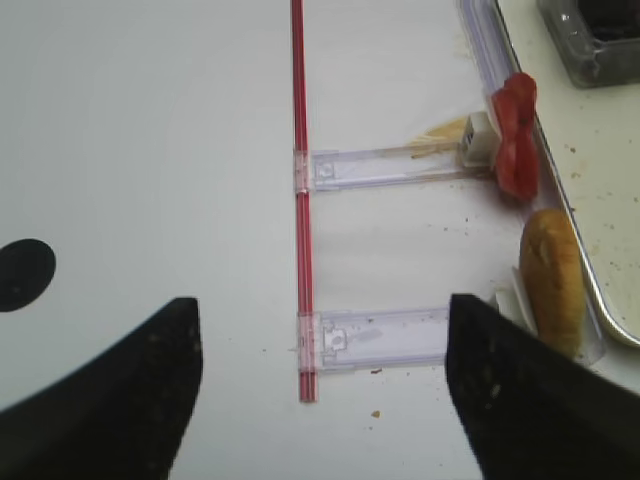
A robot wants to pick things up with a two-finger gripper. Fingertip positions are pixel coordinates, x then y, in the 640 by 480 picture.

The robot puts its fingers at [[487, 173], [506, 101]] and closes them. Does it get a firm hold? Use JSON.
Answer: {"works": false, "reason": "finger_hits_object"}

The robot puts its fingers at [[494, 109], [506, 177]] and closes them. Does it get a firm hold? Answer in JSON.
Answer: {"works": false, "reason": "too_narrow"}

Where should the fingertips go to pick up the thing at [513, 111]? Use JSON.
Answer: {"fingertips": [[448, 137], [547, 134]]}

